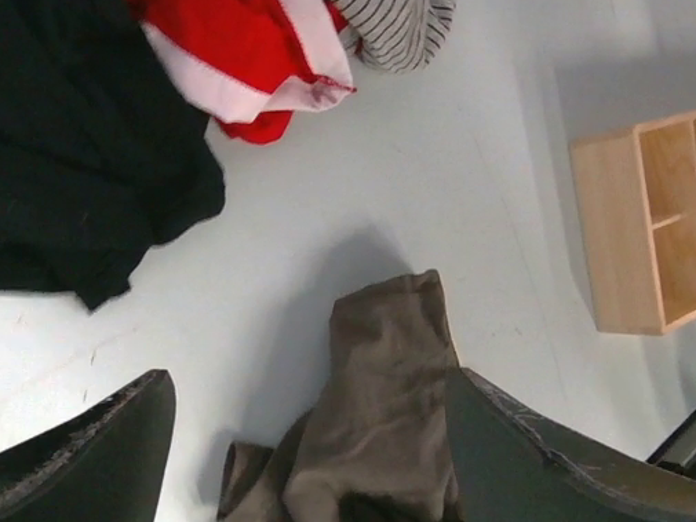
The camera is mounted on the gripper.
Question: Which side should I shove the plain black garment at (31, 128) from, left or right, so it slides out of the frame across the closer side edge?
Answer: Right.

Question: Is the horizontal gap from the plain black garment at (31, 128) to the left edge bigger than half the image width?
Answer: No.

